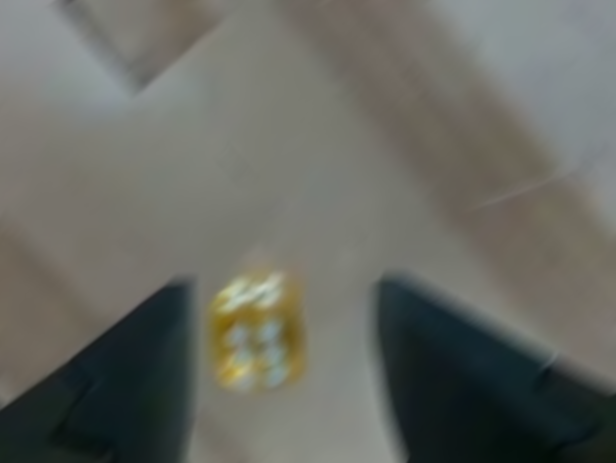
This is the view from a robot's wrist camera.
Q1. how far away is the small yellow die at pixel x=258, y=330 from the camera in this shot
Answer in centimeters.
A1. 11.0

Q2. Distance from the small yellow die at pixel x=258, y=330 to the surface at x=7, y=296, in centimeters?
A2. 4.6

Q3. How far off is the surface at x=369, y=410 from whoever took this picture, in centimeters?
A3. 12.5

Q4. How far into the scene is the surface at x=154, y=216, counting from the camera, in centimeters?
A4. 11.2

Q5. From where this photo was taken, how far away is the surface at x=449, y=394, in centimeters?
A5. 8.1

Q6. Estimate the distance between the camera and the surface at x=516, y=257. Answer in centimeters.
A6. 11.6

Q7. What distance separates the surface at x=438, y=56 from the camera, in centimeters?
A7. 10.6

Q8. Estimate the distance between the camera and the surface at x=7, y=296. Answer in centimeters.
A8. 11.5

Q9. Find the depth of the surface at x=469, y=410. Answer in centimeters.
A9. 7.6

